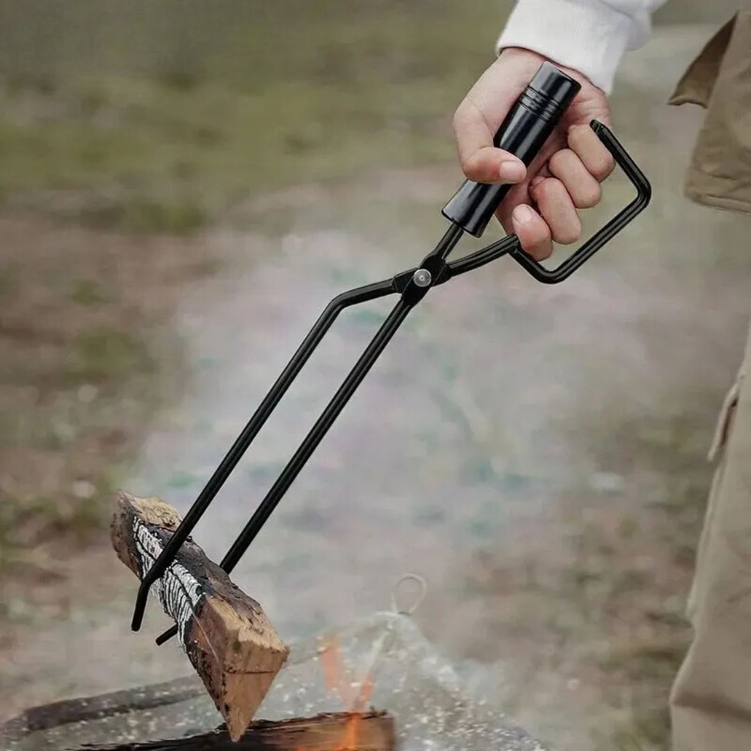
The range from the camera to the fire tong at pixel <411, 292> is 87.8 centimetres.
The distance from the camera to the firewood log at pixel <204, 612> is 87.4 centimetres.
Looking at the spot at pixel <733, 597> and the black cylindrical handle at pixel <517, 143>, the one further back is the spot at pixel <733, 597>.
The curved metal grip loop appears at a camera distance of 89.6 centimetres.
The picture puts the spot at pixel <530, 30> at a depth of 96.0 centimetres.
